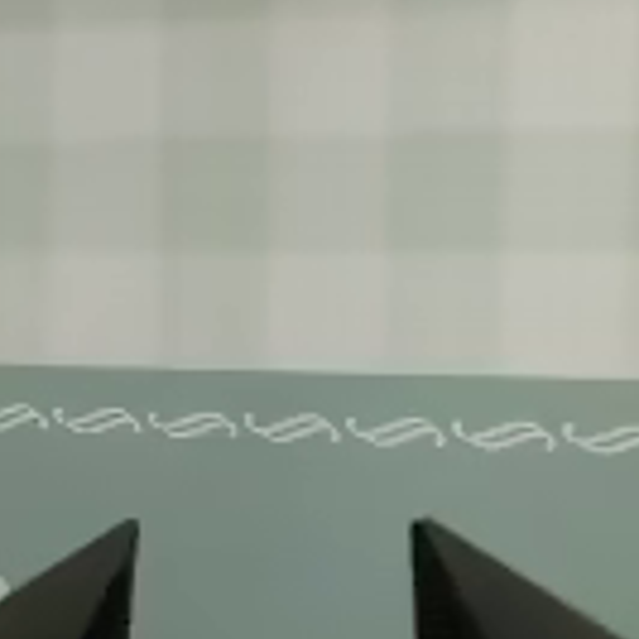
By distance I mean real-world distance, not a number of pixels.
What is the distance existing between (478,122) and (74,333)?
6.14 inches

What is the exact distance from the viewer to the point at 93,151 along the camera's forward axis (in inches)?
15.18

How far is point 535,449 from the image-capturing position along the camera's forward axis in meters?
0.353

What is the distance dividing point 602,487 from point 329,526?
0.289 ft

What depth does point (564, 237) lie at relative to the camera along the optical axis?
1.166 feet

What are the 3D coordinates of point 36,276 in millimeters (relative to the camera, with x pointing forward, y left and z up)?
(389, 101, 15)

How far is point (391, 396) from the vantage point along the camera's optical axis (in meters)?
0.363

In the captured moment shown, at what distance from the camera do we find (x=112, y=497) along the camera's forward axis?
380mm

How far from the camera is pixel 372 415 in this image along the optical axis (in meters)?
0.364

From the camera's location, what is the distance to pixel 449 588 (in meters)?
0.170

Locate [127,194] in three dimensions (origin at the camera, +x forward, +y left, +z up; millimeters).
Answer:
(383, 67, 44)

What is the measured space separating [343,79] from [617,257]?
0.348 ft

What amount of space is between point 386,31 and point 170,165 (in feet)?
0.281

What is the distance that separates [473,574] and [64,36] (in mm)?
283

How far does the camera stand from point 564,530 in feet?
1.147

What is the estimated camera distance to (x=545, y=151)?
35.7 centimetres

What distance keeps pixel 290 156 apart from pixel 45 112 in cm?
9.1

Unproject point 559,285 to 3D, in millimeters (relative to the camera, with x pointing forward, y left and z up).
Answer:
(355, -76, 11)
